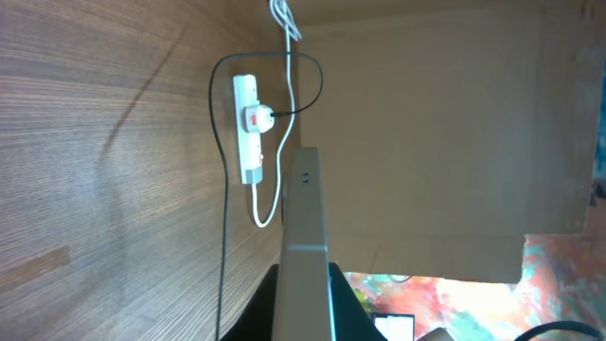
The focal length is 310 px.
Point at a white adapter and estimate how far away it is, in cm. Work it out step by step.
Location: (253, 113)
Opposite edges: (251, 75), (260, 180)
Apparent size = sqrt((260 - 251)^2 + (180 - 75)^2) = 105 px
Real size: about 20.3 cm
Distance from the camera = focal length * real size / apparent size = 310 * 20.3 / 105 = 59.9 cm
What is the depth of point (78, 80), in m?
0.275
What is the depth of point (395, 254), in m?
0.964
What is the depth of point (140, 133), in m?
0.347
